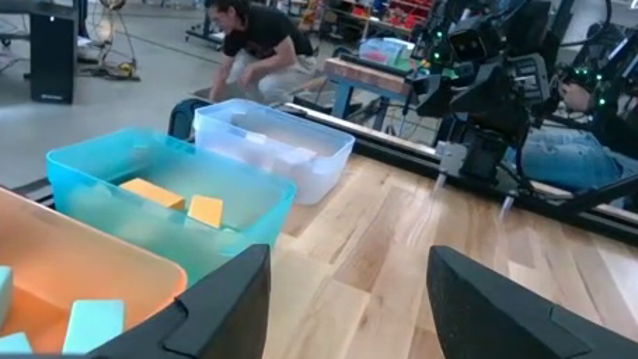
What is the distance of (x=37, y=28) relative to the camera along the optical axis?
9.953 ft

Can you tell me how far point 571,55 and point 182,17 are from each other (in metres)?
5.68

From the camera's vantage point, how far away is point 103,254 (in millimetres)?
286

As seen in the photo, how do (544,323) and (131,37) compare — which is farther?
(131,37)

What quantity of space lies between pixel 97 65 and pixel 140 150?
13.473 feet

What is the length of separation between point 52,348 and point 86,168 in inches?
7.17

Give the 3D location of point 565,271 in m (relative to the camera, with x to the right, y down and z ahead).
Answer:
(0.296, 0.110, 0.541)

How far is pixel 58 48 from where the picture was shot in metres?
3.11

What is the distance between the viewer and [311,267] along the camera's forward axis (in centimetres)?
42.5

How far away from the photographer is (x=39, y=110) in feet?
9.86

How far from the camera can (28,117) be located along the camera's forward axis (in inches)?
112.12

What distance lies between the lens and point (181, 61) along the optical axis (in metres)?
5.07

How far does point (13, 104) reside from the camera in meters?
2.97

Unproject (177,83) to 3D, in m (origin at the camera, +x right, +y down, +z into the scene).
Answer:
(-1.358, -0.918, 4.357)

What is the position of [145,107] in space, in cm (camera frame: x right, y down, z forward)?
(-135.3, -55.9, 352.7)

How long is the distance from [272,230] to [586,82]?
0.42m

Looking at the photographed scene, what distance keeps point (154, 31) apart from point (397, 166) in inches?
203.74

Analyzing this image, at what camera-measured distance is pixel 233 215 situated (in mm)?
464

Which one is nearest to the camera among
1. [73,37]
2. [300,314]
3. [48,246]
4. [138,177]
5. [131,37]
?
[48,246]

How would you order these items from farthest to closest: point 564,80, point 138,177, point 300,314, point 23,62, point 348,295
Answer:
point 23,62, point 564,80, point 138,177, point 348,295, point 300,314

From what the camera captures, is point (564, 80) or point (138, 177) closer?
point (138, 177)

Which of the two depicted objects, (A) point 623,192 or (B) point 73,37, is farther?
(B) point 73,37

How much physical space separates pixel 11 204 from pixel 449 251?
0.31m
